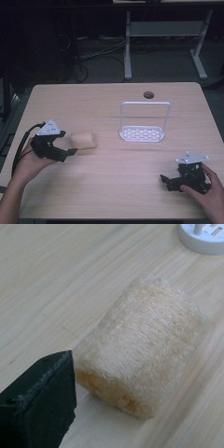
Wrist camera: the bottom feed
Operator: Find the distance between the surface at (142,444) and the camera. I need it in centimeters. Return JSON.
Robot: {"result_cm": 16.7}
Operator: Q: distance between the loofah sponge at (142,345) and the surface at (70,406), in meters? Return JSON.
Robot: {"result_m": 0.062}
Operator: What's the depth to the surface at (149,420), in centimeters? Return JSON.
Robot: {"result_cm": 17.6}
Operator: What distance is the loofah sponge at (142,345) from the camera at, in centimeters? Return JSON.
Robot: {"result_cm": 14.4}
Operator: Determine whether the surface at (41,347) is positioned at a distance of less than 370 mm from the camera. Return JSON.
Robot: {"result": true}
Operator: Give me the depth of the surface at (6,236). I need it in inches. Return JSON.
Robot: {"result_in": 12.5}
